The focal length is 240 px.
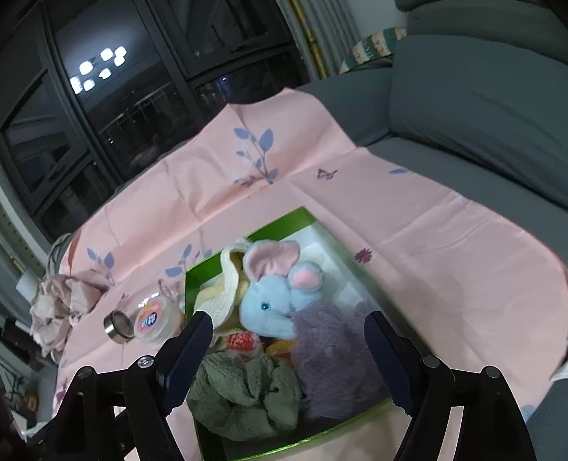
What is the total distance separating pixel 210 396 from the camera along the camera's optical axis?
5.89 inches

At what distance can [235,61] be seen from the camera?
3.353ft

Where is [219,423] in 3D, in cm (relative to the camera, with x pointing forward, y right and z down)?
(14.0, -5.5, 15.6)

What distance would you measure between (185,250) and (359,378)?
0.466 m

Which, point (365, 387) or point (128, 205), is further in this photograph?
point (128, 205)

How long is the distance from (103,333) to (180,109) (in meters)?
1.133

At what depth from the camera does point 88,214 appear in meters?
1.074

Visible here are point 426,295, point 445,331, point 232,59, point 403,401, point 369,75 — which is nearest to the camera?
point 403,401

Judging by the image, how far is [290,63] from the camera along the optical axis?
1178 millimetres

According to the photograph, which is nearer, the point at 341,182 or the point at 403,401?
the point at 403,401

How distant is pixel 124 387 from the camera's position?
0.049 meters

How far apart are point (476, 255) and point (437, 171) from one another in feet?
0.824

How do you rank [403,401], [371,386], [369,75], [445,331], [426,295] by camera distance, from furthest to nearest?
[369,75], [426,295], [445,331], [371,386], [403,401]

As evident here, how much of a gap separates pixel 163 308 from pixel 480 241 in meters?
0.419

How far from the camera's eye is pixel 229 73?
106.2 centimetres

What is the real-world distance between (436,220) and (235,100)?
3.996 ft

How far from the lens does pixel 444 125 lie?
0.425 meters

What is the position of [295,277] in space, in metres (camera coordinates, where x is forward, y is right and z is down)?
(0.222, 0.011, 0.044)

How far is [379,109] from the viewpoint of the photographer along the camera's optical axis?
644 mm

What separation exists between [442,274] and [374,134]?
56.0cm

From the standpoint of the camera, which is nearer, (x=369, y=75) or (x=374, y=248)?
(x=374, y=248)

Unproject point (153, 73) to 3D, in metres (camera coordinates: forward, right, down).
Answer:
(0.913, -0.688, -0.850)

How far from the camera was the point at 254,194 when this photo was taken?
1.947 feet
